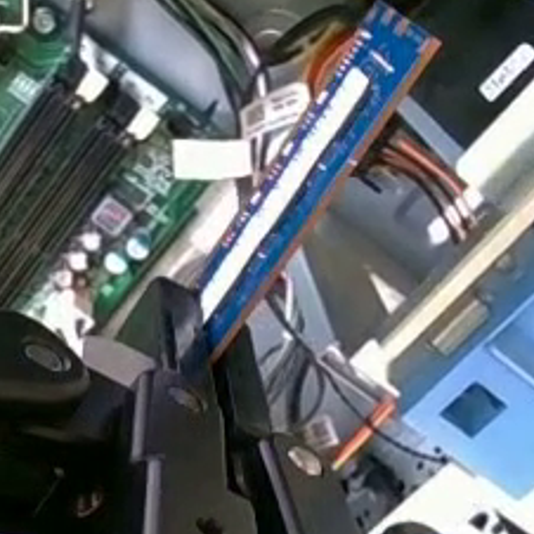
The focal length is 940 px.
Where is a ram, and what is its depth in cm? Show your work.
Position in the image: (313, 173)
Endpoints: (204, 322), (408, 21)
Size in the image = √((408 - 204)² + (322 - 21)²) = 364 px
Physical size ≈ 5.2 cm
Distance from the camera = focal length × physical size / size in the image = 940 × 5.2 / 364 = 13.4 cm
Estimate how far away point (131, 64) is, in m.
0.322
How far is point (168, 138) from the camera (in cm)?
32.7
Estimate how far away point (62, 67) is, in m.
0.303
